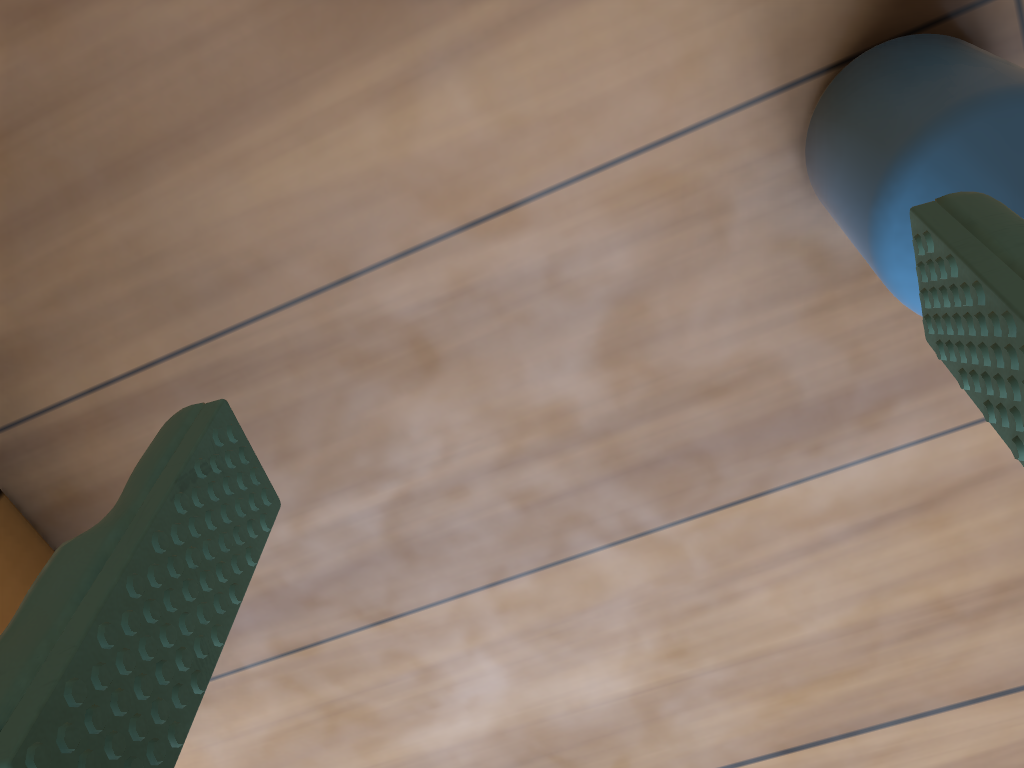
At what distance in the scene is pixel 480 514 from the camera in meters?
0.341

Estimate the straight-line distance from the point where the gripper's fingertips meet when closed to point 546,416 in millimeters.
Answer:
175

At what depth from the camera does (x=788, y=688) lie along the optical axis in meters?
0.378

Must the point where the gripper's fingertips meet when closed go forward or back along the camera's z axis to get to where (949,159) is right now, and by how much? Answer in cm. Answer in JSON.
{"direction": "forward", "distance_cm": 5.0}

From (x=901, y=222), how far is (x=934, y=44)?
66mm

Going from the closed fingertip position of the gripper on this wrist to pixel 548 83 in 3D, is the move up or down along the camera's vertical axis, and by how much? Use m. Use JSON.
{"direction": "up", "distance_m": 0.082}

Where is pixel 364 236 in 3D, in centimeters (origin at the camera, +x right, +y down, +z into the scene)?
(-4.5, -4.5, 29.1)

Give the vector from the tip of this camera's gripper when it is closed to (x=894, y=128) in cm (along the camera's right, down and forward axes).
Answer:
(7.8, -5.5, 6.8)

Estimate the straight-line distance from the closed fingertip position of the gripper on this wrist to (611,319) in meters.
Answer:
0.159

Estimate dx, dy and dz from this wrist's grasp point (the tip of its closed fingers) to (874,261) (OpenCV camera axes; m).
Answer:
(0.075, -0.026, 0.073)

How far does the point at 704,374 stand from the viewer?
1.018ft

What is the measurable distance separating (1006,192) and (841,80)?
8.1 cm

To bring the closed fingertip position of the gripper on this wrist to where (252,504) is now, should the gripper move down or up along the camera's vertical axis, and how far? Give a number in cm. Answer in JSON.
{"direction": "down", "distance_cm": 2.1}

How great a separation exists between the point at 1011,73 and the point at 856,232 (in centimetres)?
4.6

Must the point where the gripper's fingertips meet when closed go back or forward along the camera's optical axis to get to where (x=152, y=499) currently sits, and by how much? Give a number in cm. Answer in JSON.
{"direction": "back", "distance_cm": 1.9}

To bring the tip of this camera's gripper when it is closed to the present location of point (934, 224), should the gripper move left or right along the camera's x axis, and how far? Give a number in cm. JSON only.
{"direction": "right", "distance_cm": 4.7}

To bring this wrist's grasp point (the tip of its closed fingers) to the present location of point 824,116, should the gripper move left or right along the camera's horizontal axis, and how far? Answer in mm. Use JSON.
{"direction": "right", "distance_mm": 75}

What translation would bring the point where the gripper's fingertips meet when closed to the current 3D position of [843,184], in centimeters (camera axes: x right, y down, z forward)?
(7.3, -4.7, 8.7)

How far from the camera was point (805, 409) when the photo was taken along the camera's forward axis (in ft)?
1.035

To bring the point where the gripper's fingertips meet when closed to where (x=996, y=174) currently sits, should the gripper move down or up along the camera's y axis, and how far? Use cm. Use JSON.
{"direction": "up", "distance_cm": 3.9}
